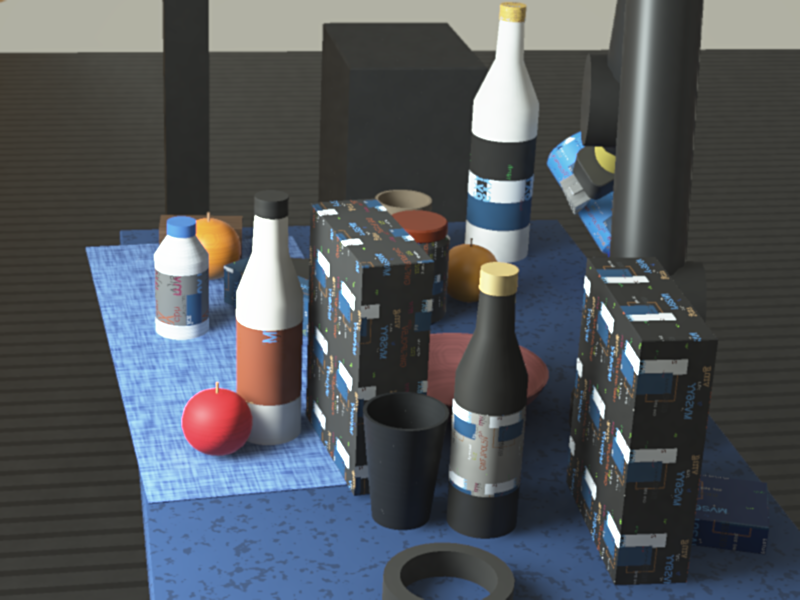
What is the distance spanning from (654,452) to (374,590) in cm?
24.5

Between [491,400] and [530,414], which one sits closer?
[491,400]

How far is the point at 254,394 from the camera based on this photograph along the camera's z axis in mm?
1487

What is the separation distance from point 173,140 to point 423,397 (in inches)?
96.91

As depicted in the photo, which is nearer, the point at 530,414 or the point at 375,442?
the point at 375,442

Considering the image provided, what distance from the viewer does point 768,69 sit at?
20.439 ft

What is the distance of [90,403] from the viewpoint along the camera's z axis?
135.23 inches

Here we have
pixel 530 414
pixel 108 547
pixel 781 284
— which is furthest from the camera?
pixel 781 284

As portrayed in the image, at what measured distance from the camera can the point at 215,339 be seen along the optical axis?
1713 millimetres

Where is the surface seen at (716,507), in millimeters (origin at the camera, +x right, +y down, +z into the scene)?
(267, 175, 1385)

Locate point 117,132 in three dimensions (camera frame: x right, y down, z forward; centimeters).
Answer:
(-88.6, -52.5, 515.7)

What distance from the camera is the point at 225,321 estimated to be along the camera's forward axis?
1.756m

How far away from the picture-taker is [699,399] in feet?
4.128

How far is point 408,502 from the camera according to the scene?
1.367 m

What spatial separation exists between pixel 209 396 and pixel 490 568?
32.1cm

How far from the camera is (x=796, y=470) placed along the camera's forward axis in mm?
3298

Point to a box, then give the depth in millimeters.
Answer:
(731,515), 1374 millimeters

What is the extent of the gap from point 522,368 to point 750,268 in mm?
3094
